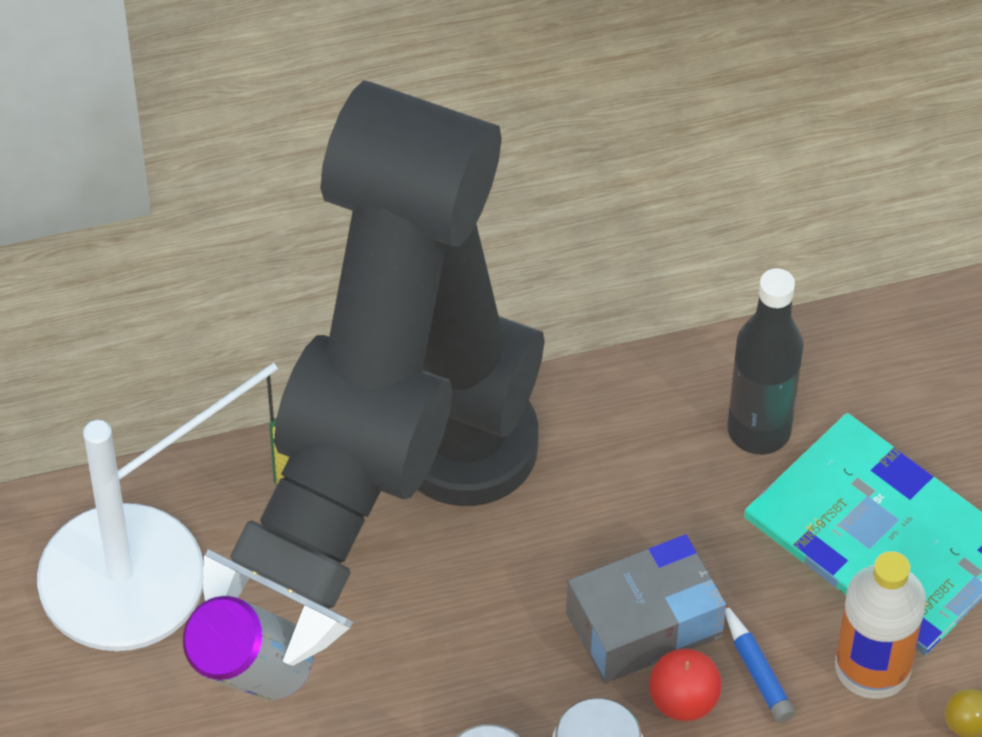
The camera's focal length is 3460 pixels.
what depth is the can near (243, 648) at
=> 2.66 metres
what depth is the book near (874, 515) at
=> 3.14 metres
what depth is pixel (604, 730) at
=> 2.90 metres
